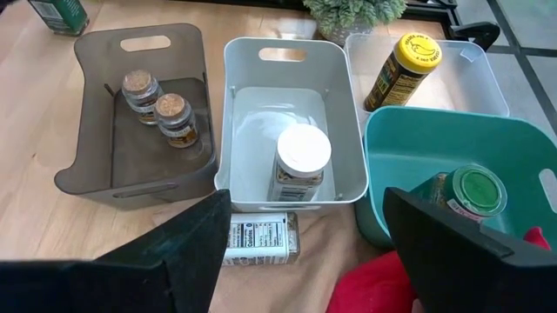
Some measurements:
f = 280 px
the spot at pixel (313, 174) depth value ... 9.0 inches.
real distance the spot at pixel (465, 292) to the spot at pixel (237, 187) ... 11.0 inches.
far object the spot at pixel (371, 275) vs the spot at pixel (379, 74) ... The spot at pixel (379, 74).
